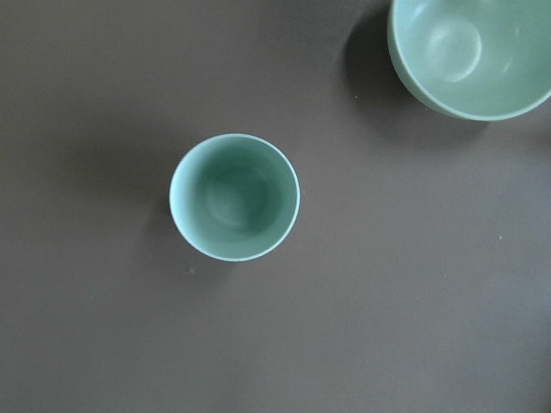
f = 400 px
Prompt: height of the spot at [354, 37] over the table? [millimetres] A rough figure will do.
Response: Approximately 0 mm.

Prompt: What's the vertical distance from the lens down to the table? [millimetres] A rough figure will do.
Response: Approximately 322 mm.

